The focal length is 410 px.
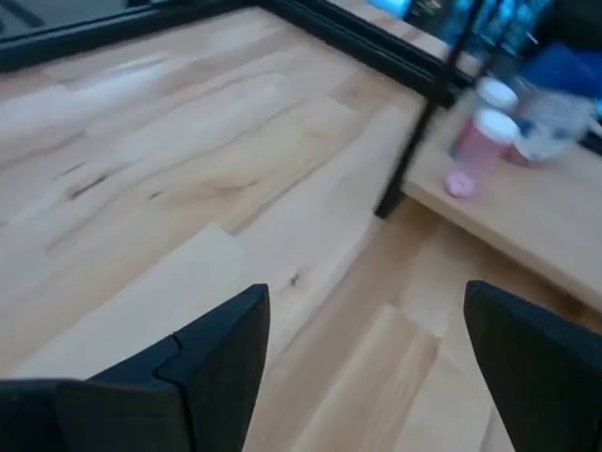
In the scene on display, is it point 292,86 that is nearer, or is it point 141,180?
point 141,180

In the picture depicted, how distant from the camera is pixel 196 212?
29.4 centimetres

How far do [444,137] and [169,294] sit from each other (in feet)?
0.82

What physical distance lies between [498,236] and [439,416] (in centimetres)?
12.8

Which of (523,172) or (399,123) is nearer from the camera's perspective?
(523,172)

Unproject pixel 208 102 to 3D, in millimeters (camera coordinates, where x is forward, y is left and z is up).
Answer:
(384, 85, 114)

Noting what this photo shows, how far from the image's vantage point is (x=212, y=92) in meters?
0.40

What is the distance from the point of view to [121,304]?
23.9 cm

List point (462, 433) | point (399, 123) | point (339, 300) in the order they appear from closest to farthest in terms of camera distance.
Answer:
point (462, 433)
point (339, 300)
point (399, 123)

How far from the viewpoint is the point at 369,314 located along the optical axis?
265mm

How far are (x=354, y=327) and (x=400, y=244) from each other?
3.43 inches

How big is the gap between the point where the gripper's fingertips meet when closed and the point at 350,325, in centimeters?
15.5

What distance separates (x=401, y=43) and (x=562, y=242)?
0.36m

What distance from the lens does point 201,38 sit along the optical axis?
0.46 metres

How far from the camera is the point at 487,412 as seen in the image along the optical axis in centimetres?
23.4

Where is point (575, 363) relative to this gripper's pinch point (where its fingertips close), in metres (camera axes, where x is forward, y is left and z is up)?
(-0.048, -0.025, -0.002)

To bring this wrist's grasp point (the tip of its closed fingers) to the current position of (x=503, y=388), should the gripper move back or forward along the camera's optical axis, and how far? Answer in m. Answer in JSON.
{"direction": "back", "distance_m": 0.025}

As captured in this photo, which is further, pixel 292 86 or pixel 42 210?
pixel 292 86

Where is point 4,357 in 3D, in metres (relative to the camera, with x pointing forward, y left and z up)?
(0.209, 0.146, -0.065)

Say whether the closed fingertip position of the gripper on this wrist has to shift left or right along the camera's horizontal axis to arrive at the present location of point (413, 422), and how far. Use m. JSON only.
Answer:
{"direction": "right", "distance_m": 0.045}

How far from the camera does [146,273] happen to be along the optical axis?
0.26m

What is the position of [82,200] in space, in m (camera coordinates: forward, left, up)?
(0.282, 0.146, 0.017)

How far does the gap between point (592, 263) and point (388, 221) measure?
0.15 meters

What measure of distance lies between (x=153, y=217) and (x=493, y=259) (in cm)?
26.2

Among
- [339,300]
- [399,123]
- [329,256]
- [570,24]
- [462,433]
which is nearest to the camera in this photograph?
[462,433]

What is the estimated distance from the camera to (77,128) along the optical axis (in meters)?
0.33

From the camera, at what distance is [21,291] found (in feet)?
0.77
